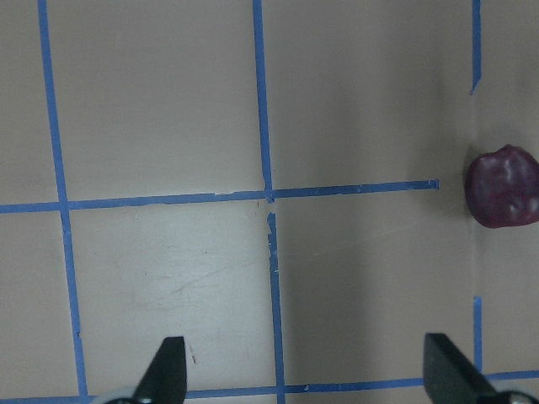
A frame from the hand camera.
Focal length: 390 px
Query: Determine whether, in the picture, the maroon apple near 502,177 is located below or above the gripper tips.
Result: above
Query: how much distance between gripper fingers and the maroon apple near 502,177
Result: 13.4 inches
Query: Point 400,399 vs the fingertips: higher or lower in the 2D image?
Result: lower
